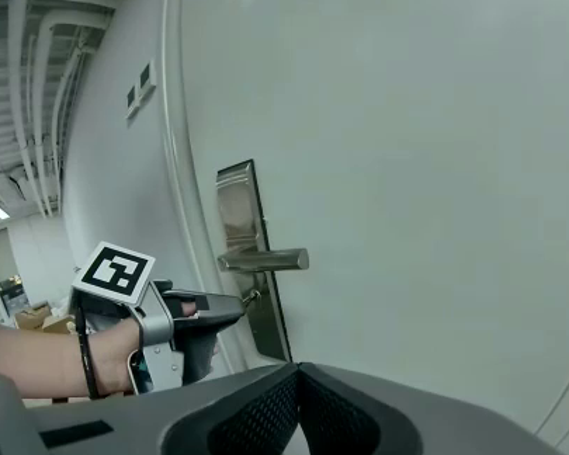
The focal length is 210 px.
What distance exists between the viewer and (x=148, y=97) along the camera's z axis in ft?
1.644

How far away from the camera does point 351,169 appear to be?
21.8 centimetres

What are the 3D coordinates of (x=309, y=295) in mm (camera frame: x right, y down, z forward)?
(34, 91, 274)

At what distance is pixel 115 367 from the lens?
0.443 feet

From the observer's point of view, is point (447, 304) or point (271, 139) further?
point (271, 139)

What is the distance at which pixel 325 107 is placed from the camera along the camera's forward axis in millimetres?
221

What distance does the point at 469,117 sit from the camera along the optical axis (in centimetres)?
14.7

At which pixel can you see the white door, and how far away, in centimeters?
[453,156], 16.2 centimeters

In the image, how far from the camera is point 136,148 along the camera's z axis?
1.892 feet

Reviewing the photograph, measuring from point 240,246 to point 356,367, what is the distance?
0.244 meters

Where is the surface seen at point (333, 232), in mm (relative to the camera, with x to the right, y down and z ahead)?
(56, 5, 241)

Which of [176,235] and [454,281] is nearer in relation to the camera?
[454,281]

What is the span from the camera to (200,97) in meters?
0.322

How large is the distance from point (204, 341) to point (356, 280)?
196 millimetres

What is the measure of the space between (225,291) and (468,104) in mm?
425

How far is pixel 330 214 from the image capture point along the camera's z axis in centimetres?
23.9

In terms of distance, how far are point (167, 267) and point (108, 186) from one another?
605mm
